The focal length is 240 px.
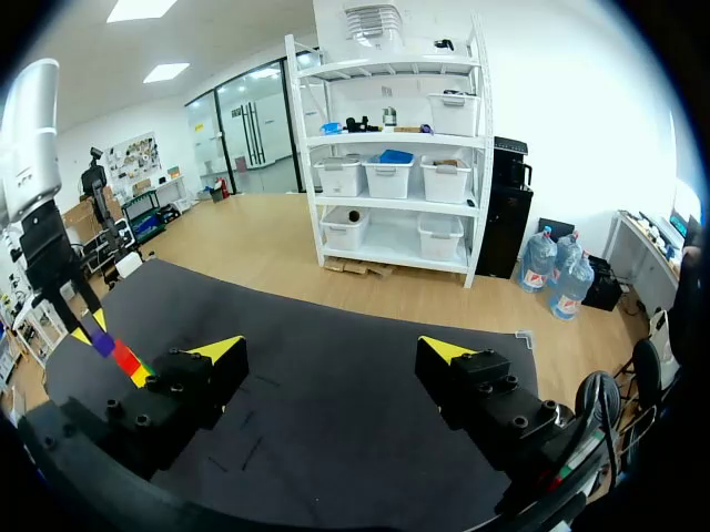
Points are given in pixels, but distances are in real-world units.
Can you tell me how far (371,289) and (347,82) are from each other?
158.3 centimetres

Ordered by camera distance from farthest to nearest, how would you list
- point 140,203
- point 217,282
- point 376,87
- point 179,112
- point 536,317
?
1. point 179,112
2. point 140,203
3. point 376,87
4. point 536,317
5. point 217,282

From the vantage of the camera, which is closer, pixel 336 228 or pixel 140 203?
pixel 336 228

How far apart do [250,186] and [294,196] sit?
1177 mm

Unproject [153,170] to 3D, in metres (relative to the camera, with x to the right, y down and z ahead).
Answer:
(-3.360, -1.587, 3.042)

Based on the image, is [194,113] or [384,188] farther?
[194,113]

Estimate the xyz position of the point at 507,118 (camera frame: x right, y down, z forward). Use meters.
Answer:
(1.192, -0.987, 1.109)

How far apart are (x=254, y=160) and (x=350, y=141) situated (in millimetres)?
3011

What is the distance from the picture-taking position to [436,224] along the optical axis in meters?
1.48

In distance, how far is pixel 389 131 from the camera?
1226 mm

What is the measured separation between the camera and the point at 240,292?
502mm

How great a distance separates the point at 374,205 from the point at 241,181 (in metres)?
3.51

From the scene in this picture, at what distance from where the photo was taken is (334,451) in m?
0.22

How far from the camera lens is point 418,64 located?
96.0 cm

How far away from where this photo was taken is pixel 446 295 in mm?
1432

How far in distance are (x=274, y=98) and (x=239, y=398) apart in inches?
150.87

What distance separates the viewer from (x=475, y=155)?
1.35m

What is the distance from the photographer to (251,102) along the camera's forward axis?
3.04 metres

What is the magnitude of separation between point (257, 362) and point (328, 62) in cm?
198.9

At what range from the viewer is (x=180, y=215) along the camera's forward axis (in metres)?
3.64

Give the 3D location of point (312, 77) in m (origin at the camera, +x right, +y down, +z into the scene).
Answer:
(-0.182, -1.238, 1.248)

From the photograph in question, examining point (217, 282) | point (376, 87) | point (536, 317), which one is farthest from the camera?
point (376, 87)

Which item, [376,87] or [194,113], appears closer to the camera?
[376,87]
